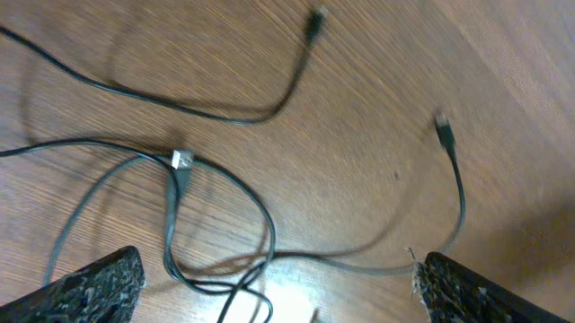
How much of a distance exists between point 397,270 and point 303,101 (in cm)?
20.7

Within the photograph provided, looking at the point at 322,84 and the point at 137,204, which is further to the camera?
the point at 322,84

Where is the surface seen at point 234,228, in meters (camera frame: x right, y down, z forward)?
(-0.044, 0.053, 0.236)

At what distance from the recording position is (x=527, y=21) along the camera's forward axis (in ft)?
0.95

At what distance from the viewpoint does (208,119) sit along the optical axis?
211mm

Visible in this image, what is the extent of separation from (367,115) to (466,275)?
19.1cm

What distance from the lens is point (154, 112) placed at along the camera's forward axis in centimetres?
19.8

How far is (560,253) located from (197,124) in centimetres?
51.1

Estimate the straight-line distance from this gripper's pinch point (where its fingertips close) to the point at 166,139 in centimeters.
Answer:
14.6

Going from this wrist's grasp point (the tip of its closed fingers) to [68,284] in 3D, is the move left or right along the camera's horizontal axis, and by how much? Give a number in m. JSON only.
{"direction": "left", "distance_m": 0.049}

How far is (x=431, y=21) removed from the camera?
254 mm

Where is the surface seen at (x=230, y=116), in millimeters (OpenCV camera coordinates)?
(-42, -34, 215)

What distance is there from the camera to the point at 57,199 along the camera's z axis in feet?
0.62

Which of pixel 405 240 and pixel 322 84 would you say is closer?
pixel 322 84

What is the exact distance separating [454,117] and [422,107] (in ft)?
0.14

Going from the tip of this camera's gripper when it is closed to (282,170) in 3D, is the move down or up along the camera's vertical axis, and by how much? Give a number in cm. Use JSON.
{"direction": "up", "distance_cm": 2.7}

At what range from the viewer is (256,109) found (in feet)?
0.72

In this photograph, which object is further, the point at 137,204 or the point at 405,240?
the point at 405,240

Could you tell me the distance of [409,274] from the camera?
1.035 ft

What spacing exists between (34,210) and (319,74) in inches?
8.61

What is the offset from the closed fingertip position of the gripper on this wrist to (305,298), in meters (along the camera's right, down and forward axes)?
(0.017, 0.095, 0.180)

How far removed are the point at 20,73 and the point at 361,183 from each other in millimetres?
255

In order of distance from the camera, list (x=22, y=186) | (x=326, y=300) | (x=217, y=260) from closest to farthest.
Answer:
(x=22, y=186) → (x=217, y=260) → (x=326, y=300)

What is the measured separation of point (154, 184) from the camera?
8.19 inches

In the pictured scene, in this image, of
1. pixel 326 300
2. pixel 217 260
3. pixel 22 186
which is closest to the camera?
pixel 22 186

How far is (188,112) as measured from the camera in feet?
0.66

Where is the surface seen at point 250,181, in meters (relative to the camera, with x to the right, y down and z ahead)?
(-0.030, 0.015, 0.231)
